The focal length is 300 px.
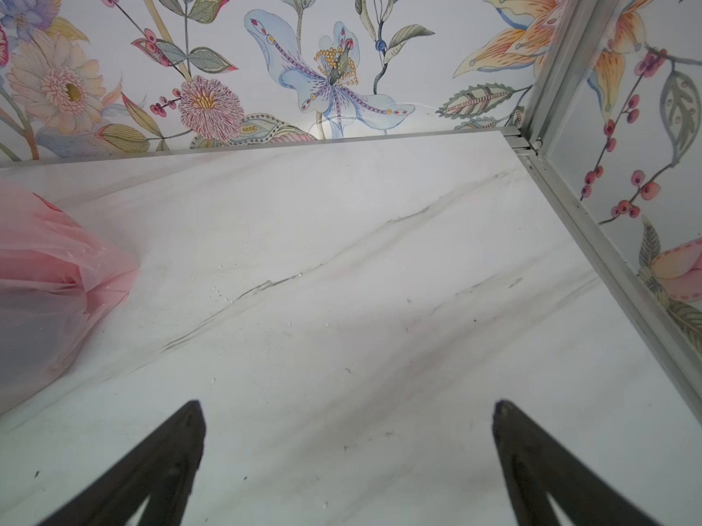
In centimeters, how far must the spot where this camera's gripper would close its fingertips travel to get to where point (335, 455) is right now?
11.3

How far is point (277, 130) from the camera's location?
0.437 m

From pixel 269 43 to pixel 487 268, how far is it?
362 mm

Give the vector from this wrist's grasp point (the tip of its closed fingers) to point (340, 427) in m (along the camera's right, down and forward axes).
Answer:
(-0.004, 0.054, 0.101)

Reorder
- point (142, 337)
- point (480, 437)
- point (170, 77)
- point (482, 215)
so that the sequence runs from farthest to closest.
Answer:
point (170, 77) > point (482, 215) > point (142, 337) > point (480, 437)

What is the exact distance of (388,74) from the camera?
39.2 centimetres

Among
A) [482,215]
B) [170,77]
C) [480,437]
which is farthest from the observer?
[170,77]

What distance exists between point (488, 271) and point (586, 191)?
0.713 feet

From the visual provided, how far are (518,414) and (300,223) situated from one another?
0.259m

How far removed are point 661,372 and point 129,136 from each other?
25.25 inches

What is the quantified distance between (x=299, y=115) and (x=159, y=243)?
255 mm

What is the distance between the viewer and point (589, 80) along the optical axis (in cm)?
34.7

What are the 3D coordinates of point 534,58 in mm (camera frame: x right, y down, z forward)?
(238, -249, 374)

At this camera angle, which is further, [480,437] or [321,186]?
[321,186]

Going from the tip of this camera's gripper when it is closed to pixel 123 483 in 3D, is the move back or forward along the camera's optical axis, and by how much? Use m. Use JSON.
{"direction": "back", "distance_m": 0.032}

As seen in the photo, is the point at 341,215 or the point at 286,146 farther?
the point at 286,146

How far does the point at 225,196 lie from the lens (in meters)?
0.343

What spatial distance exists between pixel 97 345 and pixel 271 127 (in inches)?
13.13

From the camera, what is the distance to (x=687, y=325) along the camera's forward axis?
267 mm

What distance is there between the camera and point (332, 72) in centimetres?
38.8

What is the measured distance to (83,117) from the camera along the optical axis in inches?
16.11

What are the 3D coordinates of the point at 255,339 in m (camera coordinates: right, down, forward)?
(-0.076, 0.056, 0.236)

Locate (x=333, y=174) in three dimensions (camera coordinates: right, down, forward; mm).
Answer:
(-22, -102, 357)

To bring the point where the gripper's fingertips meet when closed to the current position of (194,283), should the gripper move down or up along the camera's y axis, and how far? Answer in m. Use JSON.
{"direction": "up", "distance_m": 0.029}

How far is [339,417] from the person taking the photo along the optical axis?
200mm

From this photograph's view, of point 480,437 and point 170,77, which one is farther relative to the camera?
point 170,77

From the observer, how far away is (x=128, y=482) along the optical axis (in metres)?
0.065
